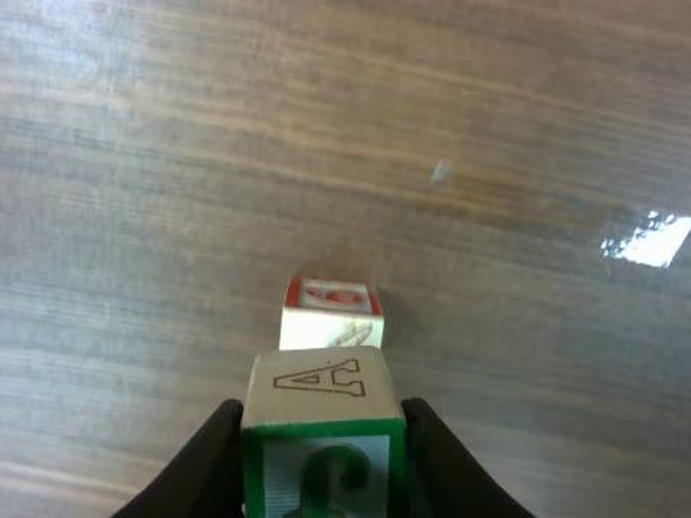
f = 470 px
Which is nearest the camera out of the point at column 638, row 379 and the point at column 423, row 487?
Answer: The point at column 423, row 487.
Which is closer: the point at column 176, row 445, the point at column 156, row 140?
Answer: The point at column 156, row 140.
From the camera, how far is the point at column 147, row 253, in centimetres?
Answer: Around 15.8 centimetres.
